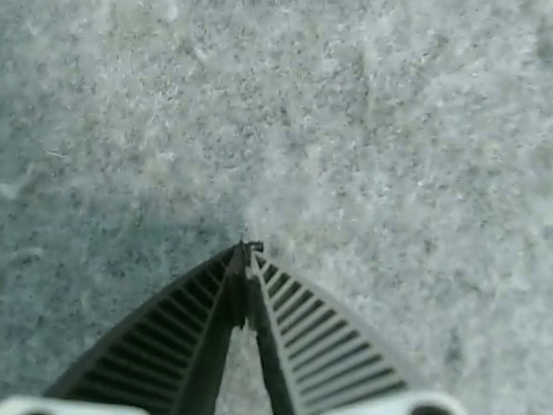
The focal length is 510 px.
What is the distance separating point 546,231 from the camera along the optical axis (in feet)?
0.414

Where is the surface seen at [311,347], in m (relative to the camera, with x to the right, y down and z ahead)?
(0.006, 0.025, 0.093)

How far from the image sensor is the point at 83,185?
0.133 m

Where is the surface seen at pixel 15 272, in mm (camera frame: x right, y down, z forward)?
(-68, 17, 133)

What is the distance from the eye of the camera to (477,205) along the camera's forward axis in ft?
0.418

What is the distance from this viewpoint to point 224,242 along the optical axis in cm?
13.0

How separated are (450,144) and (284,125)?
0.041 meters

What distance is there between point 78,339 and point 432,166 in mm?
99

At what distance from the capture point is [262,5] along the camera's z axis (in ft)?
0.434

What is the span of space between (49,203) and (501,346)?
11.8cm

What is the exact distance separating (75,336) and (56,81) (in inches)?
2.65

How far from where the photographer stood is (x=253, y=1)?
5.21 inches

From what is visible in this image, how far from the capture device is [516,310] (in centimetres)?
12.6

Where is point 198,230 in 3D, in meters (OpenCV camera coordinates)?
(-0.020, 0.006, 0.130)

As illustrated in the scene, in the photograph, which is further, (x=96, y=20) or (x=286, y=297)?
(x=96, y=20)

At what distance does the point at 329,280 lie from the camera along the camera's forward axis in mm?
128

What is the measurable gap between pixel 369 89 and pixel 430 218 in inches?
1.40

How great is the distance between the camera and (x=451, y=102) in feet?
0.423

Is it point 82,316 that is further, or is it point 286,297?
point 82,316
